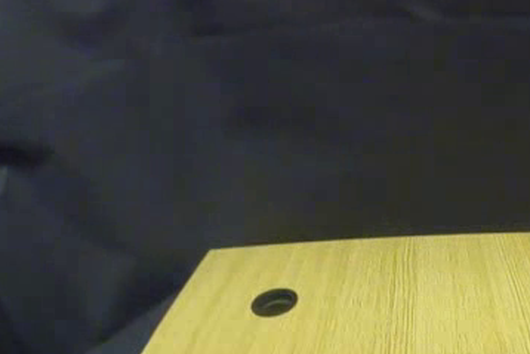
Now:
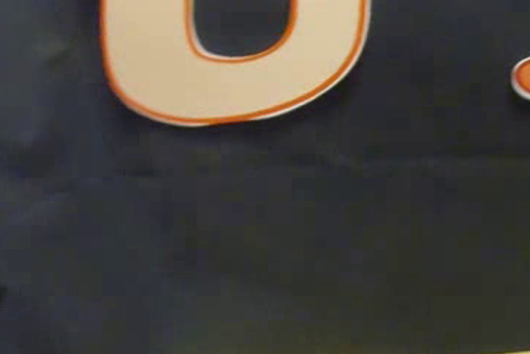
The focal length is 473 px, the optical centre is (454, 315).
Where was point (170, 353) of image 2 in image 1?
[222, 219]
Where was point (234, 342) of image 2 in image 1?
[293, 206]
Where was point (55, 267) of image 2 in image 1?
[104, 129]
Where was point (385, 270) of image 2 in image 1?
[463, 130]
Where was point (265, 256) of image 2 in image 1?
[337, 111]
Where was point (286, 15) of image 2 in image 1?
out of view
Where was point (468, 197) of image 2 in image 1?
out of view
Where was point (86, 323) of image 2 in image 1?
[133, 188]
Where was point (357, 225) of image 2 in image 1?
[438, 81]
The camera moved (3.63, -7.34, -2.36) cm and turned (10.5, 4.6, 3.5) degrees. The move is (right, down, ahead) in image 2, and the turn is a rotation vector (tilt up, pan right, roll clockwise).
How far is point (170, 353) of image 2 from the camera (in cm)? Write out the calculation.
In image 1: (222, 219)
Lens distortion: too large to triangulate
Depth by eye ≈ 51.8 cm
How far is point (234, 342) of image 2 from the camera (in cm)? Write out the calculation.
In image 1: (293, 206)
Lens distortion: too large to triangulate
Depth by eye ≈ 53.1 cm
